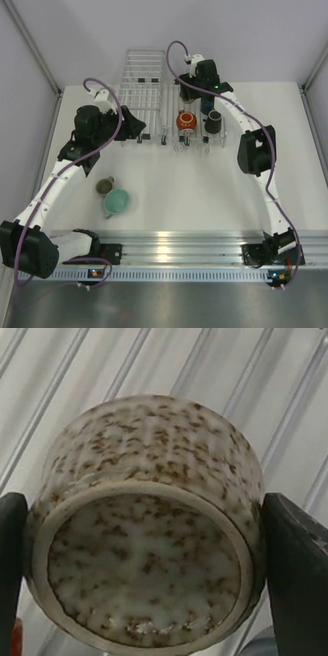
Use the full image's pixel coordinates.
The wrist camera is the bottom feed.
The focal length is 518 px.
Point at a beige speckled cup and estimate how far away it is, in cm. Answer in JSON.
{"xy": [148, 535], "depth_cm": 13.6}
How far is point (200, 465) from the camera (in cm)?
12.5
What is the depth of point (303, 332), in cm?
25.9
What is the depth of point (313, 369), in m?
0.214
